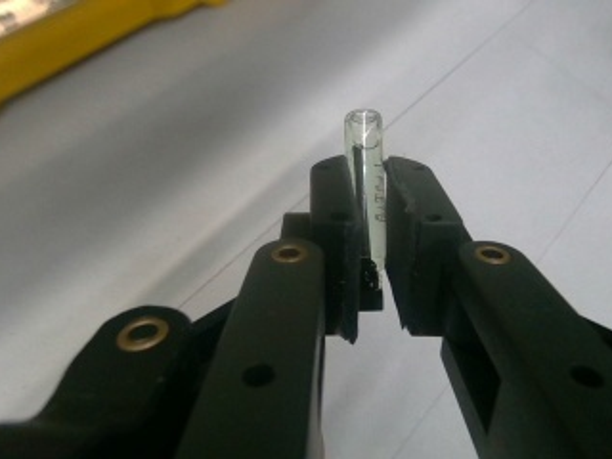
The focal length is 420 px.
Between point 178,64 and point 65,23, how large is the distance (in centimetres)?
4.6

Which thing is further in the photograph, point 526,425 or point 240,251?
point 240,251

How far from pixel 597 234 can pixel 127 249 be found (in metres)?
0.205

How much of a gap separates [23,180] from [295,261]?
0.486 ft

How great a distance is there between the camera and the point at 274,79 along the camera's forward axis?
0.204 m

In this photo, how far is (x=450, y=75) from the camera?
0.215 m

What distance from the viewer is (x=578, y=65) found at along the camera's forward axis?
0.742 feet

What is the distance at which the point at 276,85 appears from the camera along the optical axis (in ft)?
0.664

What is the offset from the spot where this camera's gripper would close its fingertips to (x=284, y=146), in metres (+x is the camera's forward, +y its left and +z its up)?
(0.082, 0.023, 0.033)

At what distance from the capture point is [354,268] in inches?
3.43

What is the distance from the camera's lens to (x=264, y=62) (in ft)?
0.681

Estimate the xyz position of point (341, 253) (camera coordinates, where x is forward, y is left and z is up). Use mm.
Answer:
(86, -7, -5)

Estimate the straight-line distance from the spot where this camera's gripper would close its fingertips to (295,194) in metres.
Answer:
0.076

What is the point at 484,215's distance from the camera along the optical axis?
0.183 meters

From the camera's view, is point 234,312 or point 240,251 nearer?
point 234,312

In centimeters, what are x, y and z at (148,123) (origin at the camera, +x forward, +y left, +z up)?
(18.8, 6.9, 4.7)

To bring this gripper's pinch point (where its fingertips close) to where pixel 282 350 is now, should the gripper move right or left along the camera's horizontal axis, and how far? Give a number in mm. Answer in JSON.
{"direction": "left", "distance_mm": 17}

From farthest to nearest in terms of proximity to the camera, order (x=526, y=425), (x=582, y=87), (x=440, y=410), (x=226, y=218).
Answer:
(x=582, y=87) > (x=226, y=218) > (x=440, y=410) > (x=526, y=425)

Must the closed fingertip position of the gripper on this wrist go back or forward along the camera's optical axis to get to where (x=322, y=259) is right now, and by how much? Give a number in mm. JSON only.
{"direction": "back", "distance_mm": 29}

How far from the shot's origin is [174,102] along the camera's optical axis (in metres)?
0.194

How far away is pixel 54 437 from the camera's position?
47mm

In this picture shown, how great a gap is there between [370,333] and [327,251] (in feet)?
0.271

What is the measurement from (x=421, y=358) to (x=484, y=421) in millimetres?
91

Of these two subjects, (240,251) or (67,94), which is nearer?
(240,251)

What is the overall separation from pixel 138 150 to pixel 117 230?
0.037 metres

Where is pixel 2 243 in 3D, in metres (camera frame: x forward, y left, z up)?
(0.163, 0.112, -0.005)

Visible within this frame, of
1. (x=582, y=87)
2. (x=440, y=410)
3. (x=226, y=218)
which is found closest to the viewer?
(x=440, y=410)
